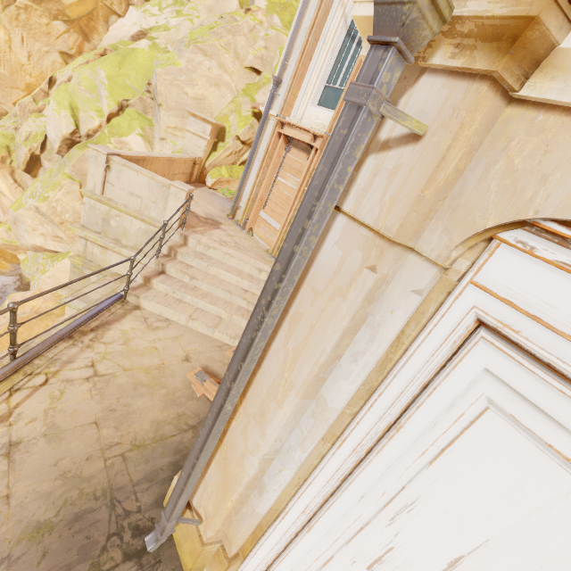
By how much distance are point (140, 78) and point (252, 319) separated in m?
16.8

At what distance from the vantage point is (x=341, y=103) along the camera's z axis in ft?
22.8

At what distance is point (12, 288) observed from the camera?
1559 centimetres

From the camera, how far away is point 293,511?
221cm

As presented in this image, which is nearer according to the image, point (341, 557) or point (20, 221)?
point (341, 557)

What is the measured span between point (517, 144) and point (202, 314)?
19.4 feet

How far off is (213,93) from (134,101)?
386 centimetres

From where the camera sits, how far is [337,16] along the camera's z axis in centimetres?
753

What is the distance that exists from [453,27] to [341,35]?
873cm

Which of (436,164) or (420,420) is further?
(420,420)

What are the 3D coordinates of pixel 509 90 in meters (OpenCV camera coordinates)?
(0.91, -0.79, 1.16)

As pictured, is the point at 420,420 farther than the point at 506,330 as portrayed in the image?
Yes

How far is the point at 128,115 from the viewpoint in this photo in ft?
44.0

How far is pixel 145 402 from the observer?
4.26 m

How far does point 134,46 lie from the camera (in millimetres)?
13555

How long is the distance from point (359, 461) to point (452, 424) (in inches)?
26.5

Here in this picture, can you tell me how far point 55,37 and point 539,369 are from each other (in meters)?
21.4

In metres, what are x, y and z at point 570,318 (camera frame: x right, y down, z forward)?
(1.13, 0.13, 1.13)

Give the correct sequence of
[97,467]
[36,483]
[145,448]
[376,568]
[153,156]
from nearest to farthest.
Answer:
[376,568], [36,483], [97,467], [145,448], [153,156]

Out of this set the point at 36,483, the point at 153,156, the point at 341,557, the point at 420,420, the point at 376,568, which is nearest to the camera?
the point at 420,420

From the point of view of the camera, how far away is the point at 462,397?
1.49m

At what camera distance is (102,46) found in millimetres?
13219

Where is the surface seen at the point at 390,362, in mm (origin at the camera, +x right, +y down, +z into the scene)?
(614, 452, 1673)
